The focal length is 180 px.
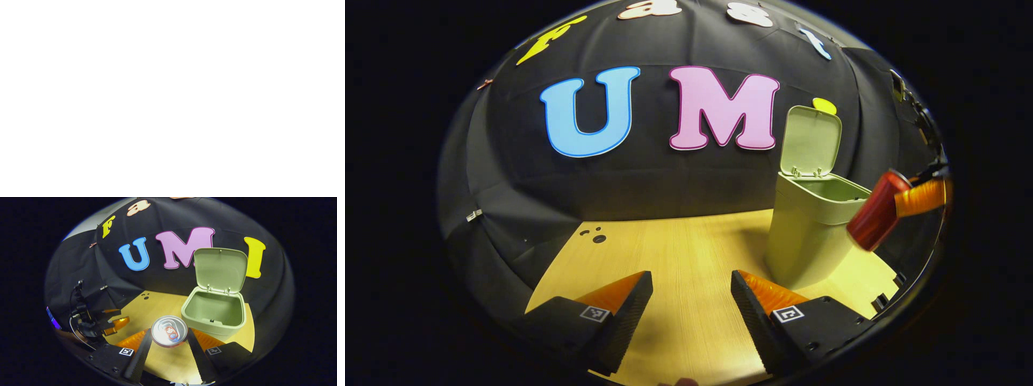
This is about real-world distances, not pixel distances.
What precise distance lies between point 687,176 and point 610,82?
1.325 ft

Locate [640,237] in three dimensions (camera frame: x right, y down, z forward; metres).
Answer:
(-0.168, 0.152, 0.561)

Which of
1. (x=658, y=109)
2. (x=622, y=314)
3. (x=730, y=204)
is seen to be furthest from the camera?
(x=730, y=204)

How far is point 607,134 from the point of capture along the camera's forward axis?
0.41 meters

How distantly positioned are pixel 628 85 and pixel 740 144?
1.264 ft

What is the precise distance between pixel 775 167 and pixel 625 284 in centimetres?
60.8

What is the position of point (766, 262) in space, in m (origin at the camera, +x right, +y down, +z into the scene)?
(0.221, 0.211, 0.430)

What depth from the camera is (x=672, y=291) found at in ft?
1.14

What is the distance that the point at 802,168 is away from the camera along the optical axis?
357mm

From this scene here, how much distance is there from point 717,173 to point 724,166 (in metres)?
0.03

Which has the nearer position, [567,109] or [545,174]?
[567,109]

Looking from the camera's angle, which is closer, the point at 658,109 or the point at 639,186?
the point at 658,109

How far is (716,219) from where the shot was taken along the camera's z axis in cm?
65.9

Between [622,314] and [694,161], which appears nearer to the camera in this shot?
[622,314]

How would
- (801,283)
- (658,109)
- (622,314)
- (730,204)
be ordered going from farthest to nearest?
(730,204) → (658,109) → (801,283) → (622,314)

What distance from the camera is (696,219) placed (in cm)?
66.1

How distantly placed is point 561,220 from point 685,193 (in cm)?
53.1

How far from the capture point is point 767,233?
1.839 feet

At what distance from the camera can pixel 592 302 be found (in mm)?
78

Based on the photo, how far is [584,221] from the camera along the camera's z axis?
2.076ft

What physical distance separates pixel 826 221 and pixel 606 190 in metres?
0.60

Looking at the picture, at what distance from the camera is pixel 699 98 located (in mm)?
401

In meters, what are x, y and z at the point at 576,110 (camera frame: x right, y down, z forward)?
(-0.315, -0.281, 0.342)
